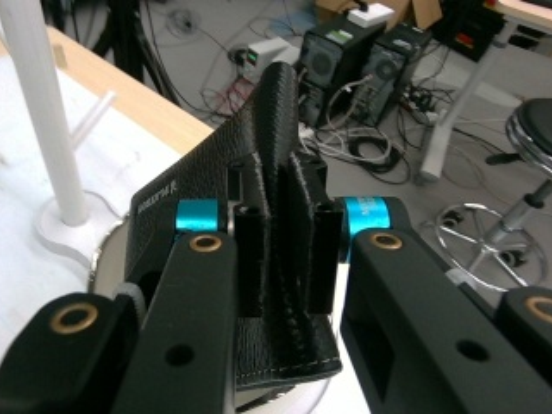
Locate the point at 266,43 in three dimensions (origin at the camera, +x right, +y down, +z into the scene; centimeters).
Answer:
(-4.7, -75.8, 174.0)

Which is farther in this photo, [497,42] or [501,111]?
[501,111]

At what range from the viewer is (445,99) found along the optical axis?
186.4cm

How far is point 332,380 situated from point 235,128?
0.632 feet

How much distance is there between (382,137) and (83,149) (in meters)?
1.40

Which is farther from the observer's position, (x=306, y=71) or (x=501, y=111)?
(x=501, y=111)

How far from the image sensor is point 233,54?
6.208 feet

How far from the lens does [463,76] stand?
7.245 ft

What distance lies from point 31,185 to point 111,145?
3.33 inches

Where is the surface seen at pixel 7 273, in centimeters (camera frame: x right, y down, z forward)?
(-19.8, 4.9, 25.8)

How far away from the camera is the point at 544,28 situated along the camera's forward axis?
911mm

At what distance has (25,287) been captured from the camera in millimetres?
255

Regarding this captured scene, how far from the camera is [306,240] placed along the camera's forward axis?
3.68 inches

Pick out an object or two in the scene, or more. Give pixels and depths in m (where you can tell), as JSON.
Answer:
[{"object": "black leather wallet", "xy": [223, 185]}, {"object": "upright post", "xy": [45, 111], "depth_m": 0.212}]

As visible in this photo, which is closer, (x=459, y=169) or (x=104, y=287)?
(x=104, y=287)

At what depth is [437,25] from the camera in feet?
8.00

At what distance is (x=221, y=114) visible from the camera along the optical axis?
62.80 inches

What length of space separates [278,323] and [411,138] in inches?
66.66
